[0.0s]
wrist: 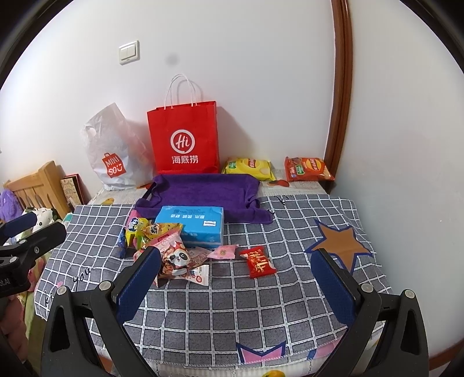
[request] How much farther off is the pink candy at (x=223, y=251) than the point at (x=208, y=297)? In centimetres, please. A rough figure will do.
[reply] 5 cm
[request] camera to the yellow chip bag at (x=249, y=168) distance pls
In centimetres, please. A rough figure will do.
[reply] 63 cm
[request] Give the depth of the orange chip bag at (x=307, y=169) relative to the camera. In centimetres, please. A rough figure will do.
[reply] 64 cm
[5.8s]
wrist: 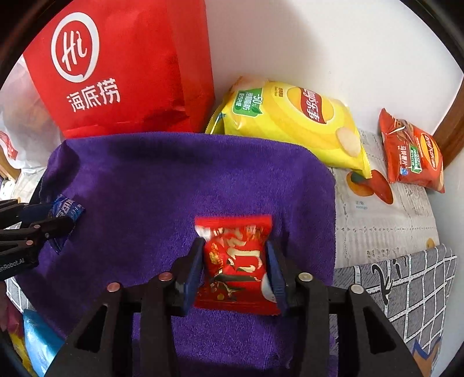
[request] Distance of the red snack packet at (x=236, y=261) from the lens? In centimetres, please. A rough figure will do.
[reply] 10 cm
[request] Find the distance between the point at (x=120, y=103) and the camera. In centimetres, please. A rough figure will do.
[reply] 13 cm
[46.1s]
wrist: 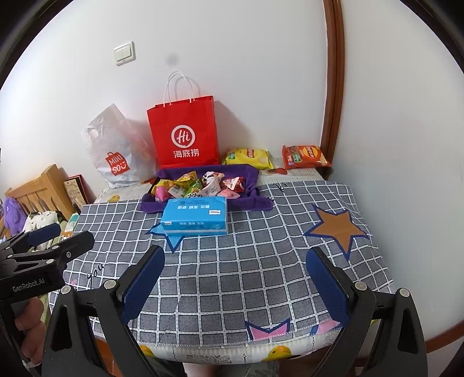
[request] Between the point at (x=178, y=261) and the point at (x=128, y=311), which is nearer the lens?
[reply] the point at (x=128, y=311)
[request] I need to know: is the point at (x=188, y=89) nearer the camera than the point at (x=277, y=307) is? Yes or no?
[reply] no
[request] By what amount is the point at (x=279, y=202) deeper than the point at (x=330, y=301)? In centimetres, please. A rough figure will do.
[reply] 43 cm
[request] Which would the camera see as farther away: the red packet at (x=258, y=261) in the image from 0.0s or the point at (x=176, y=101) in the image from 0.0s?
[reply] the point at (x=176, y=101) in the image from 0.0s
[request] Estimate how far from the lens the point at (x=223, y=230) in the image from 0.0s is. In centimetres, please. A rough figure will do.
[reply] 42 cm
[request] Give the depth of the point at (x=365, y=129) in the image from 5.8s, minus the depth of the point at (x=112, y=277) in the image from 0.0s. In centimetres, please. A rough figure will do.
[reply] -6 cm
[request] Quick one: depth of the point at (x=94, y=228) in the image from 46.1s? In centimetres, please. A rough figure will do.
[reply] 44 cm
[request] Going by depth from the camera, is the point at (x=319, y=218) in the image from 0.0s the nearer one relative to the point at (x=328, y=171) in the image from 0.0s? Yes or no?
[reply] yes
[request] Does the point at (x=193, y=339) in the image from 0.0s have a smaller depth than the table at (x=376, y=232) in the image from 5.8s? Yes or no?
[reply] no
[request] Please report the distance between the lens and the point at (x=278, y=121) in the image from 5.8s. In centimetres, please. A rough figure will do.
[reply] 16 cm
